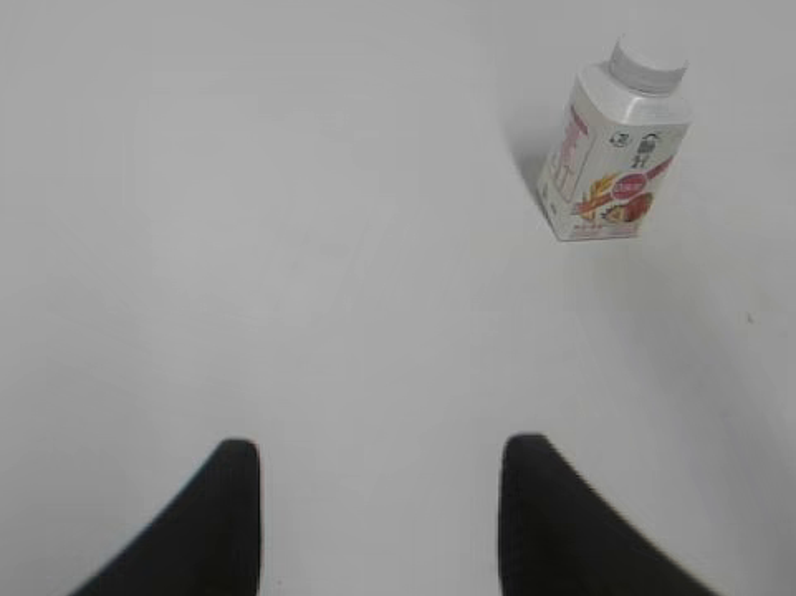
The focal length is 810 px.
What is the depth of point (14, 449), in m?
0.37
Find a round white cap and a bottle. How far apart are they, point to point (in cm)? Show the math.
Round white cap: pixel (649, 62), depth ≈ 43.1 cm
Bottle: pixel (626, 111), depth ≈ 43.9 cm
Difference across the image ≈ 2.6 cm
Depth difference = 43.9 - 43.1 = 0.8 cm
Straight-line distance = sqrt(difference across the image^2 + depth difference^2) = sqrt(2.6^2 + 0.8^2) = 2.7 cm
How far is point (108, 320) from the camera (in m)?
0.43
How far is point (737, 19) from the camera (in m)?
0.71
